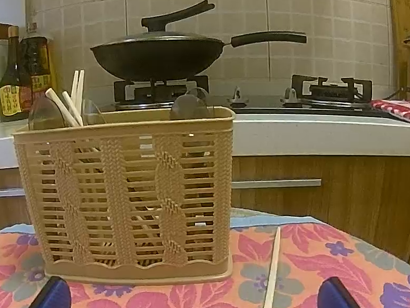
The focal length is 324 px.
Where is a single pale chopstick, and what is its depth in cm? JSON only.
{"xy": [267, 299], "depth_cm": 25.4}
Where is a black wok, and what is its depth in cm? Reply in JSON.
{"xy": [164, 52], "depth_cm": 60.5}
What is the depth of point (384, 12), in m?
0.861
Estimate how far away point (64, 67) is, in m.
0.963
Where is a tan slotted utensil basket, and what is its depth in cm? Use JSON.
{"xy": [127, 194], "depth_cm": 25.3}
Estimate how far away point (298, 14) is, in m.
0.893
